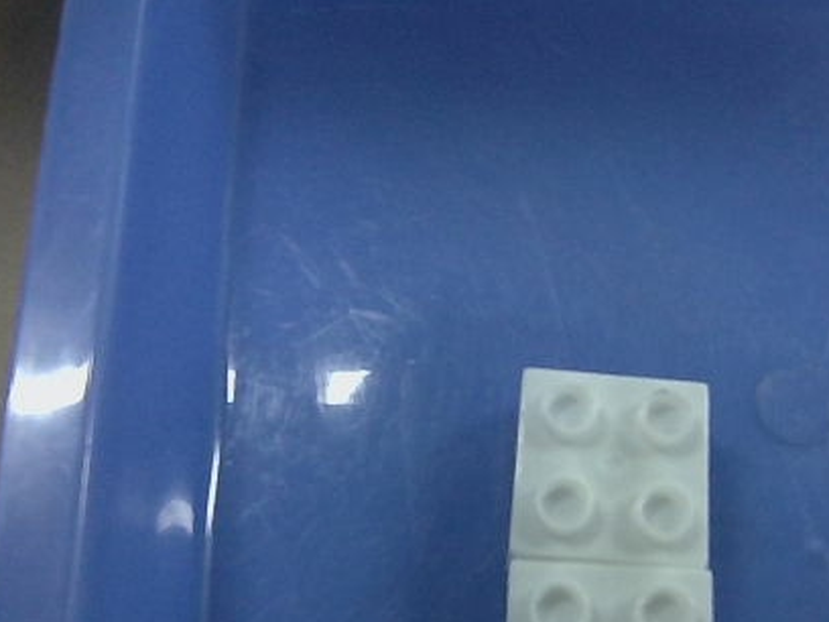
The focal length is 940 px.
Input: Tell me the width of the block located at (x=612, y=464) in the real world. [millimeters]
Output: 31 mm
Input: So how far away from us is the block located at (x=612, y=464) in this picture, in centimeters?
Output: 15.2 cm
